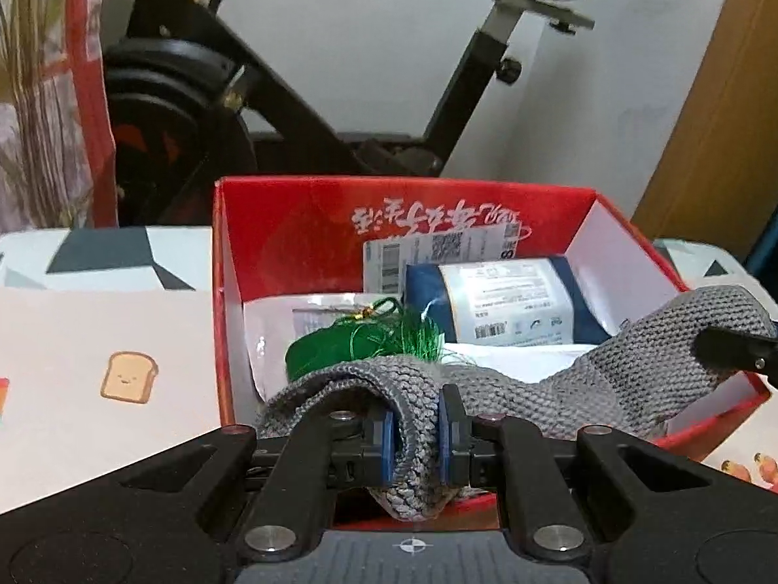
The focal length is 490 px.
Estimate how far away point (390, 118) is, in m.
1.135
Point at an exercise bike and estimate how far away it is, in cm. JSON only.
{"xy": [282, 104], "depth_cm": 79.8}
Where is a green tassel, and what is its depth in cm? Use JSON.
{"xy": [371, 341], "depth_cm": 26.8}
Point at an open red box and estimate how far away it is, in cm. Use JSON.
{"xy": [293, 230], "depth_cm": 32.1}
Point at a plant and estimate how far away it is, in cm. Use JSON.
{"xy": [25, 53], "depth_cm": 35.0}
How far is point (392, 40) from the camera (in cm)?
100.8
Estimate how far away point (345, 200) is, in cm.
32.0
